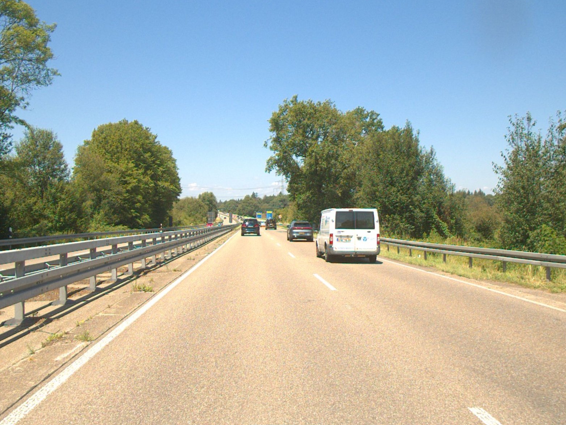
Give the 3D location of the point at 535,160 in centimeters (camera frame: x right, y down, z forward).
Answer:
(1162, -228, 2714)

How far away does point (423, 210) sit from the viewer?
1706 inches

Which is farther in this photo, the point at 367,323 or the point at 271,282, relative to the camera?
the point at 271,282

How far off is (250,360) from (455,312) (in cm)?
498

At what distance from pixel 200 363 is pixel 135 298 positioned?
228 inches

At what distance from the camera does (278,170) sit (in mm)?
78536

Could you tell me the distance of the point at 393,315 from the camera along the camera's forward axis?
32.3ft

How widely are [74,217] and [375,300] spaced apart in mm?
46149

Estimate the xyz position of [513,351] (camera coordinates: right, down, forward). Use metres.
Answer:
(2.79, 1.60, 7.13)

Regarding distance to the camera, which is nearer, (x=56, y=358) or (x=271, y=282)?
(x=56, y=358)

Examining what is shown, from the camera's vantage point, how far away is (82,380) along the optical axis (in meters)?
5.60

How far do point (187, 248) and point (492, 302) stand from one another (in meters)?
20.9

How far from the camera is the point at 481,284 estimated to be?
15.2 meters

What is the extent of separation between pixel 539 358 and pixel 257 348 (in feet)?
10.8

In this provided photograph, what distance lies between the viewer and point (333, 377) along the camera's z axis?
19.3 feet

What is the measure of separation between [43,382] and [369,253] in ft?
52.7

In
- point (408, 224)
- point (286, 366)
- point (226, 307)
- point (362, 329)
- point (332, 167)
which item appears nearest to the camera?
point (286, 366)

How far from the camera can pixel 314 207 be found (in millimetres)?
75150

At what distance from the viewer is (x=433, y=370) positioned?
620cm

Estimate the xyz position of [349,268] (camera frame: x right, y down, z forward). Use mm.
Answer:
(2311, 1845, 20402)

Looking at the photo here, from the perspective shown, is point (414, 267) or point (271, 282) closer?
point (271, 282)

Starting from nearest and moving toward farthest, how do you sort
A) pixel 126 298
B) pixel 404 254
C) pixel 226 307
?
pixel 226 307 < pixel 126 298 < pixel 404 254

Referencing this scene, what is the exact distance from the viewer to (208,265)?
21180 millimetres
